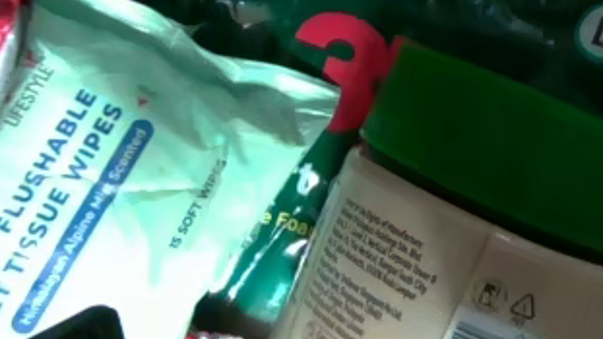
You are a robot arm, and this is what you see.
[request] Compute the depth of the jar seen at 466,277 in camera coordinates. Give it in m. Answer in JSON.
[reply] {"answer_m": 0.105}
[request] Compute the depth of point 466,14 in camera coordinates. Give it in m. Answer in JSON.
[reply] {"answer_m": 0.158}
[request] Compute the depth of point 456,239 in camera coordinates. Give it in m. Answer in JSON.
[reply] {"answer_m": 0.106}
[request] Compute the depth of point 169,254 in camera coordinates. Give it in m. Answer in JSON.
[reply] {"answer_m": 0.145}
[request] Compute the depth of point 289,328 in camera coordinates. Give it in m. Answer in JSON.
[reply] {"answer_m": 0.131}
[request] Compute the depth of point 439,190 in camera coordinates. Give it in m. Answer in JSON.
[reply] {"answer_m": 0.111}
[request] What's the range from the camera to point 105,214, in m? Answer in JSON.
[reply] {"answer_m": 0.142}
